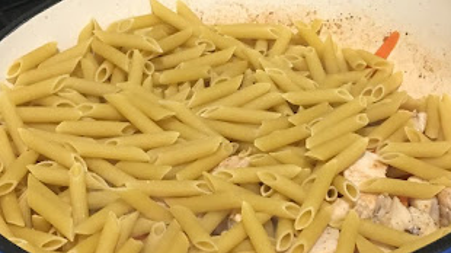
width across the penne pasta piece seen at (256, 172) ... 0.4 inches
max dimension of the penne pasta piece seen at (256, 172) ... 2.0 inches
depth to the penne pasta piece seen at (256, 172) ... 28.0 inches
